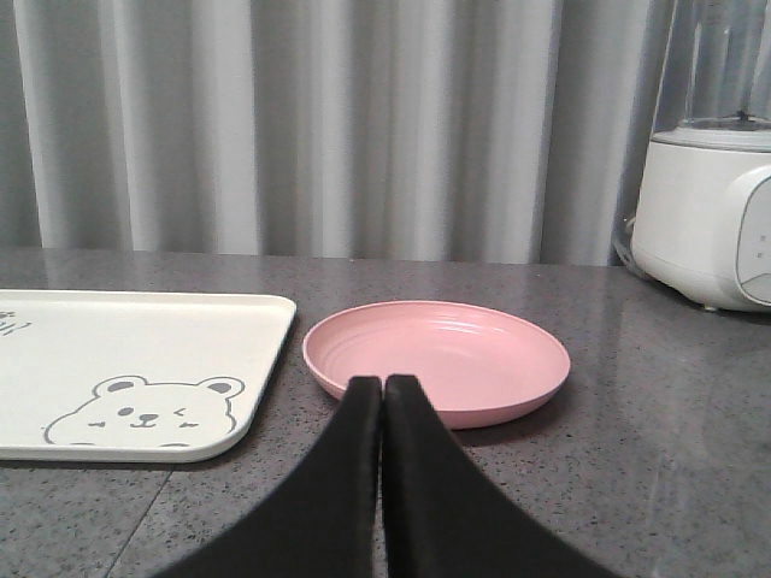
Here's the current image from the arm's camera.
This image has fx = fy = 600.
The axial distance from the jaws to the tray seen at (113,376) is 11.3 in.
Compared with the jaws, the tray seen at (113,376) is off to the left.
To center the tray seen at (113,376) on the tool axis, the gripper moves 7.8 in left and 6.3 in down.
